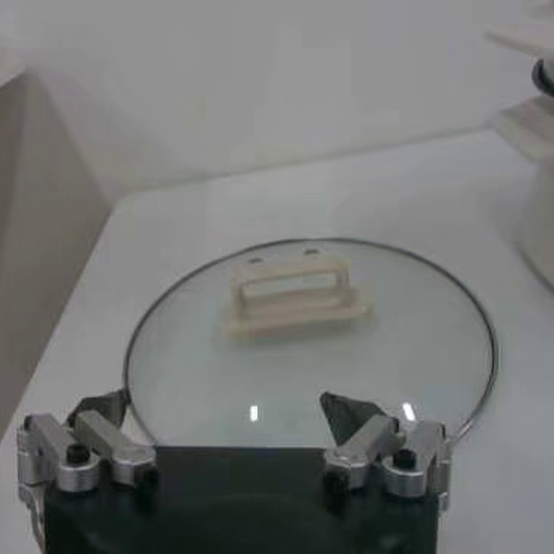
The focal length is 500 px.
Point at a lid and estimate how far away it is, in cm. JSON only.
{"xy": [298, 319], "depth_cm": 36.9}
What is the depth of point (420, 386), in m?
0.33
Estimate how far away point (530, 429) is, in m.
0.29
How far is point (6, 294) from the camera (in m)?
0.85
